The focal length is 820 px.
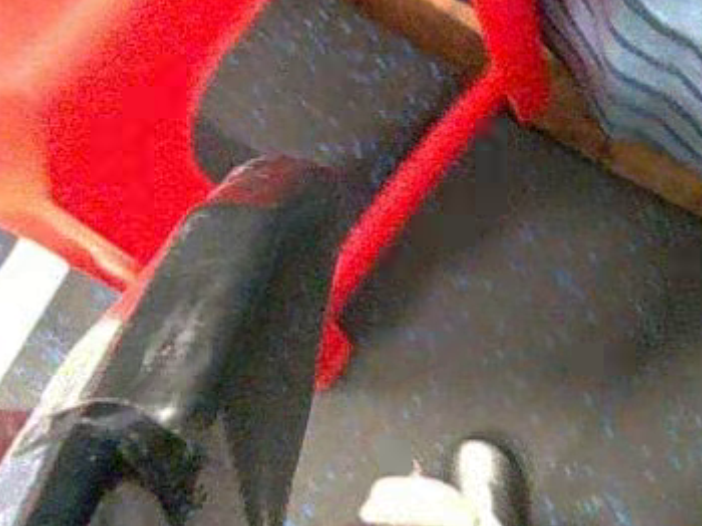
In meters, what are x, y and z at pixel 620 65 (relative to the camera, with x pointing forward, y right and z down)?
(0.416, 0.144, -0.106)

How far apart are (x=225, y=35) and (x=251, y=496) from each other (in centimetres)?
25.8

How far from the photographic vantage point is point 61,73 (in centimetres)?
25.5

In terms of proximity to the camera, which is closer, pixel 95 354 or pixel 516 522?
pixel 95 354

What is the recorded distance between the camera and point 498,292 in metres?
0.609

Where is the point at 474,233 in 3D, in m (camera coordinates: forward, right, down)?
(0.616, 0.094, -0.024)

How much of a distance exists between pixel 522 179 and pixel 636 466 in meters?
0.226

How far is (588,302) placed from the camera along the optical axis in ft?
1.942

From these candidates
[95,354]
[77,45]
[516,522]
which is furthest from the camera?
[516,522]

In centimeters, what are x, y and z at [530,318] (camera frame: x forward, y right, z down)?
(60.1, 13.4, 4.0)

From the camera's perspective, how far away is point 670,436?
22.43 inches

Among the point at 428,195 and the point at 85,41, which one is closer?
the point at 85,41

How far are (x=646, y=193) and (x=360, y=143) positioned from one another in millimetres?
224

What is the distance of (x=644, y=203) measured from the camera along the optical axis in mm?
586

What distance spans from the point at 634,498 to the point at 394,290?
0.230 meters

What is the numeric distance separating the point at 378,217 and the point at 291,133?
0.353 ft

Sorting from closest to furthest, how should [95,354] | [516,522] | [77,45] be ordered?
[95,354] < [77,45] < [516,522]

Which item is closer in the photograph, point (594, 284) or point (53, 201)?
point (53, 201)

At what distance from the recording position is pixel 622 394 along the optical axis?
0.580m

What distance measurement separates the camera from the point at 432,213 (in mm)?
624

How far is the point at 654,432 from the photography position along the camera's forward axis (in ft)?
1.879

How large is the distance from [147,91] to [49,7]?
46mm

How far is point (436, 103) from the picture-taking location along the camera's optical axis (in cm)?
62.7
